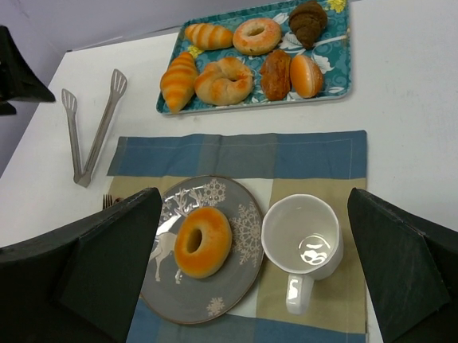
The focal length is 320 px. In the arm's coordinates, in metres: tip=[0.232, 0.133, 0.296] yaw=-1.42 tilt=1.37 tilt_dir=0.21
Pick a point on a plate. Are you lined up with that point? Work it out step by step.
Plate: pixel (243, 251)
Going straight down, the gripper lands at: (326, 274)
Offset right in the image ≈ -0.109 m
Offset up in the image ≈ 0.034 m
Image right, in the arm's axes = (cos(yaw), sin(yaw)) = (cos(-1.42), sin(-1.42)) = (0.150, -0.989)
Image up, in the arm's axes = (-sin(yaw), cos(yaw)) = (0.989, 0.150)
Move = offset right × image right + offset up × image up = -0.109 × (0.150, -0.989) + 0.034 × (0.989, 0.150) = (0.017, 0.113) m
New position = tip + move = (0.232, 0.133) + (0.017, 0.113) = (0.249, 0.246) m
Distance to move = √(0.017² + 0.113²) = 0.114 m
Lined up (within 0.02 m)? 0.114 ≥ 0.02, so no
